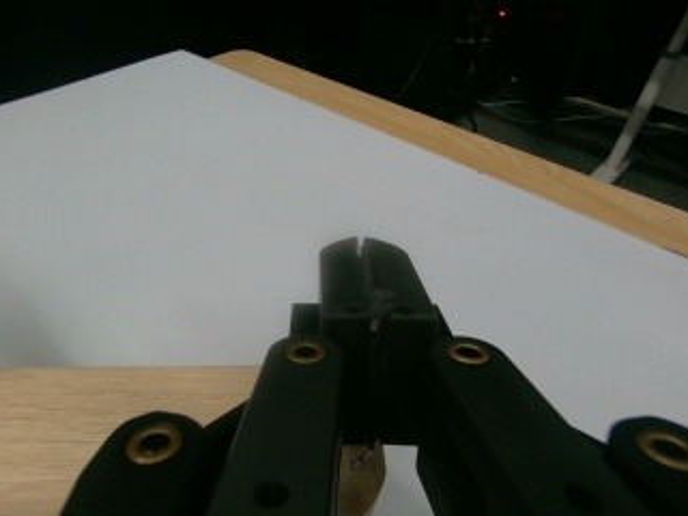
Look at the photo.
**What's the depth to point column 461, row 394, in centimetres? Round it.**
6

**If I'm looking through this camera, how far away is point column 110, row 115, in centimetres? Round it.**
43

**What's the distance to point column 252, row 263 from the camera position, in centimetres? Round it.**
30

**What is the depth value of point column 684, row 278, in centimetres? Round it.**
32

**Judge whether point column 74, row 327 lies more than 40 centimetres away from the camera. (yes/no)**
no

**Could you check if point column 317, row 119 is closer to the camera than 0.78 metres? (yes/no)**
yes

